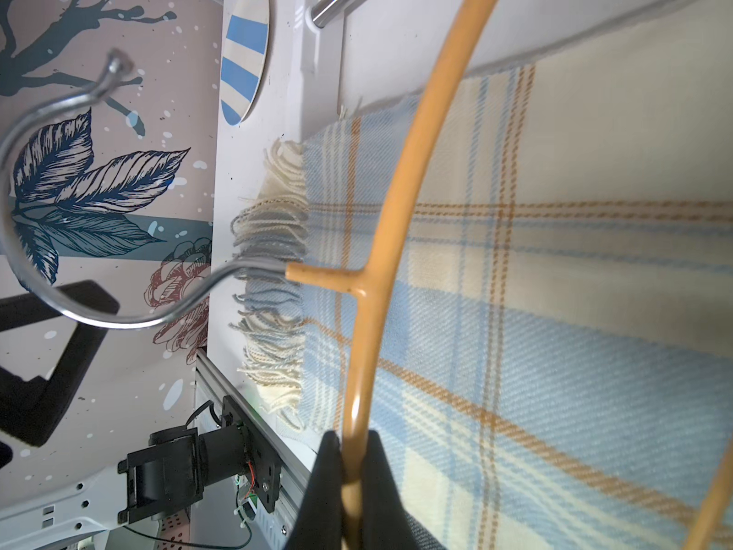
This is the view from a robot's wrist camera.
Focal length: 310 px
Q: What's the camera's distance to the surface at [626, 277]?
Options: 0.256m | 0.127m
A: 0.127m
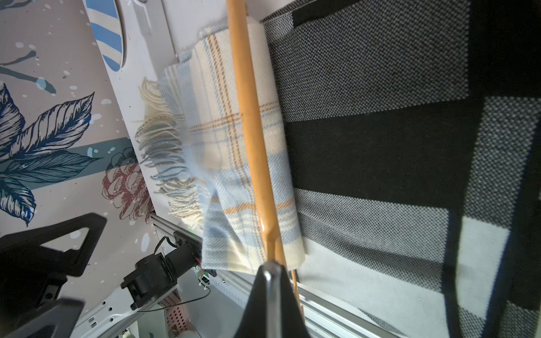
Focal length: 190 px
Q: What's the camera's distance to the surface at [283, 111]?
Options: 0.141m | 0.454m | 0.307m | 0.208m
A: 0.208m
